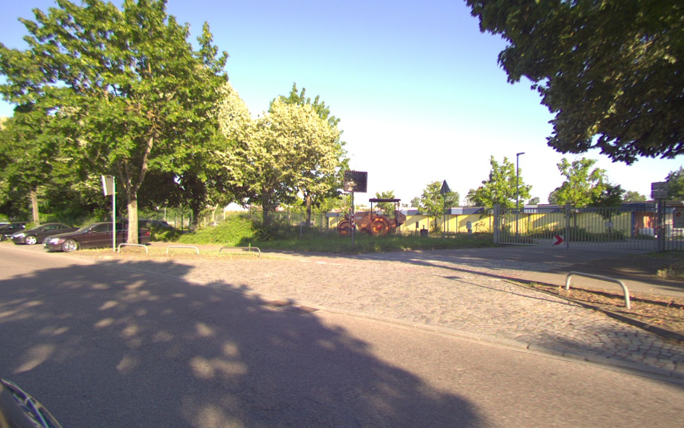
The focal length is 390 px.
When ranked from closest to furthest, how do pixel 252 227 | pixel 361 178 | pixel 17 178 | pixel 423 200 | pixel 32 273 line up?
pixel 32 273
pixel 361 178
pixel 252 227
pixel 17 178
pixel 423 200

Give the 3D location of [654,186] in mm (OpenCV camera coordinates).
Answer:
(13270, -1109, 16377)

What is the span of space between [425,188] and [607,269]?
125ft

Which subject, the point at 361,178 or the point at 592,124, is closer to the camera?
the point at 592,124

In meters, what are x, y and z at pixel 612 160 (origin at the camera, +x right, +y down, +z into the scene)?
(11.91, -2.28, 17.02)

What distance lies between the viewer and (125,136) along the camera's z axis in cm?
1740

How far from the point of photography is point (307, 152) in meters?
28.5

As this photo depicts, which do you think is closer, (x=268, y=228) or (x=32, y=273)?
(x=32, y=273)

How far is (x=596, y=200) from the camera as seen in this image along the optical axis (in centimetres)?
3730

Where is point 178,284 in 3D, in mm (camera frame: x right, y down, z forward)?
(-4393, 1848, 10464)

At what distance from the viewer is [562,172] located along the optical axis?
105 feet

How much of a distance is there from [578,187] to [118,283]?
33840 millimetres

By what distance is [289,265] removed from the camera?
44.6ft

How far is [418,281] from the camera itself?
32.2 feet

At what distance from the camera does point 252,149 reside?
2471cm

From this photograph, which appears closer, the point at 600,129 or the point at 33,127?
the point at 600,129

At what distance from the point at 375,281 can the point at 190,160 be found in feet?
41.3

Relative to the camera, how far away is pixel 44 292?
8786 millimetres

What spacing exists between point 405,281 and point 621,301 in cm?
451

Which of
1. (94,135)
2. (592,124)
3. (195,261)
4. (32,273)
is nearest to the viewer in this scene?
(592,124)

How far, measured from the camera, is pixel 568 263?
13.6 metres

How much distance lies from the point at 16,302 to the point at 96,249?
1472 centimetres

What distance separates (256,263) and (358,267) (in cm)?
409
